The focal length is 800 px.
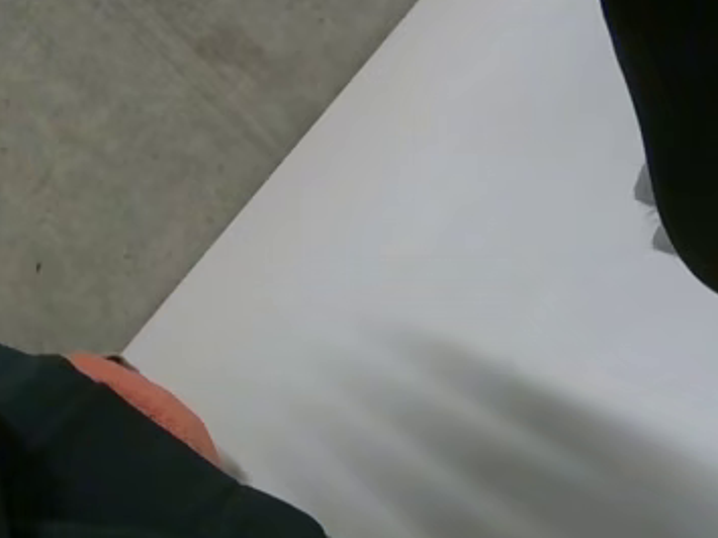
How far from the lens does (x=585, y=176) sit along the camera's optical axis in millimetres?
367

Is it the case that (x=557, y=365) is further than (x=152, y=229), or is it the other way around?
(x=152, y=229)

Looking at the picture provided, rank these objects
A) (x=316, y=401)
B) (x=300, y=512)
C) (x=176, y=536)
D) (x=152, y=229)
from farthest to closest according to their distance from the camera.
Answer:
(x=152, y=229)
(x=316, y=401)
(x=300, y=512)
(x=176, y=536)

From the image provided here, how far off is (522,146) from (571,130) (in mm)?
29

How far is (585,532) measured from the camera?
254 millimetres

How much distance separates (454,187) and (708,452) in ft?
0.73

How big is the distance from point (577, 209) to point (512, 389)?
0.09 metres

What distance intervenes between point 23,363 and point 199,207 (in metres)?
0.34

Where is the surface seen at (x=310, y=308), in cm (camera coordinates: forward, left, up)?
(46.5, 2.9, -2.3)

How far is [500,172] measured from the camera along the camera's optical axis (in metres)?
0.42

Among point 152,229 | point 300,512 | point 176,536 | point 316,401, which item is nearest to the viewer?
point 176,536

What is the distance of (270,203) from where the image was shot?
0.64 metres

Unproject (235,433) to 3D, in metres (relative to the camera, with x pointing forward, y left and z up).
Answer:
(0.430, 0.067, -0.089)

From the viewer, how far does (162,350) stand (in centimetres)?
59.1

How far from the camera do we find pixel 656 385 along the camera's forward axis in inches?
10.72

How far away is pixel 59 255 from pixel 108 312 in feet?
0.21

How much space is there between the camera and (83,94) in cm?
60.7

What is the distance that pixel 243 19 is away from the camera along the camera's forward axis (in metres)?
0.66

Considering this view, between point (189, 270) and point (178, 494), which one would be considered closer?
point (178, 494)

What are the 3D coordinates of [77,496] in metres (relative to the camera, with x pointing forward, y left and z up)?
(0.291, 0.105, -0.085)

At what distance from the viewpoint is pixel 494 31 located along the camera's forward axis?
21.47 inches

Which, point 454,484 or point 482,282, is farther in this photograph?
point 482,282

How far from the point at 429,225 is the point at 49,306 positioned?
35.0cm
